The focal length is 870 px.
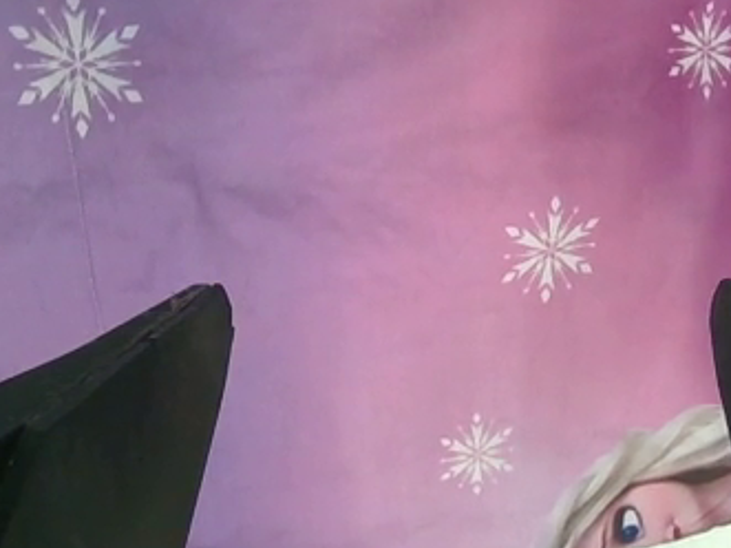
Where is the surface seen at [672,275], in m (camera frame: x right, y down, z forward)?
(0.127, 0.001, 0.347)

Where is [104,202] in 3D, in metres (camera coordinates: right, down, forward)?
(-0.086, -0.024, 0.297)

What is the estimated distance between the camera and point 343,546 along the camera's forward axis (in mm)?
367

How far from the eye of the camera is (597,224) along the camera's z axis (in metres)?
0.331

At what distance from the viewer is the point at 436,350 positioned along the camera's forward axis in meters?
0.342

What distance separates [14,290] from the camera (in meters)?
0.303

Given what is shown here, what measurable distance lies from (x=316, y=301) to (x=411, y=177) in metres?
0.058

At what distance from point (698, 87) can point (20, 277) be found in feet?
0.832

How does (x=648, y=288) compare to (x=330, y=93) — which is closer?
(x=330, y=93)

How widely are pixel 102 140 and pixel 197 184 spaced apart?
0.109 ft

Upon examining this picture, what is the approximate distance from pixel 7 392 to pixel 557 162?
249mm

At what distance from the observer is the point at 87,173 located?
0.959 feet

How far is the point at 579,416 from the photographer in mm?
367

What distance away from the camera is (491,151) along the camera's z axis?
1.029 feet

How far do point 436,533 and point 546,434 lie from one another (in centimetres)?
6.2

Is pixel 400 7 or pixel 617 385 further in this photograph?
pixel 617 385

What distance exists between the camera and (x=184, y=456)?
134 millimetres

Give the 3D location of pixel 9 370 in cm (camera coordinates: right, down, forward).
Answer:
(-12.1, 3.2, 31.3)

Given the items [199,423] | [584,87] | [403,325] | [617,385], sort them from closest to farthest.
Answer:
[199,423] → [584,87] → [403,325] → [617,385]

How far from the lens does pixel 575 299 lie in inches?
13.55

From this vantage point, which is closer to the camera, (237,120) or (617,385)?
(237,120)

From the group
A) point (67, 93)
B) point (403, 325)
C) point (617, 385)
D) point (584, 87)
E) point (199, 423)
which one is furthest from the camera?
point (617, 385)

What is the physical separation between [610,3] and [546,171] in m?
0.066
